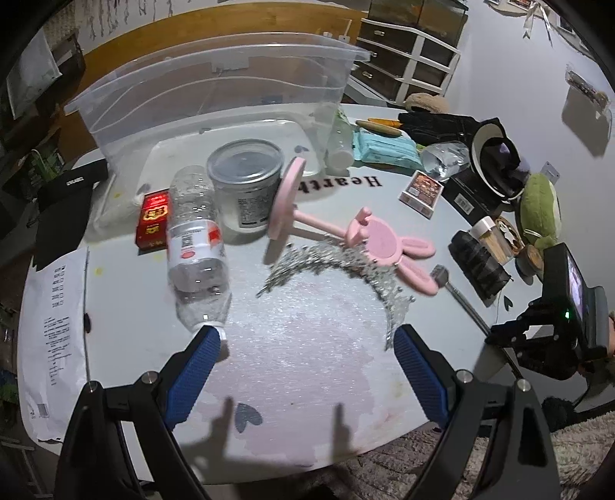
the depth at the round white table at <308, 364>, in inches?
Depth: 8.6in.
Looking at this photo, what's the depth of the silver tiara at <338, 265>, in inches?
10.9in.
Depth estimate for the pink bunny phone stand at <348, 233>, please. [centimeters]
I'd say 27.0cm.
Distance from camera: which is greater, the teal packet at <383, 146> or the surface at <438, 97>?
The surface at <438, 97> is farther.
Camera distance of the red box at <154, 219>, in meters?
0.262m, roughly.
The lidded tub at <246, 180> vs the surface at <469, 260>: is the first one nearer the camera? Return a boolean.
true
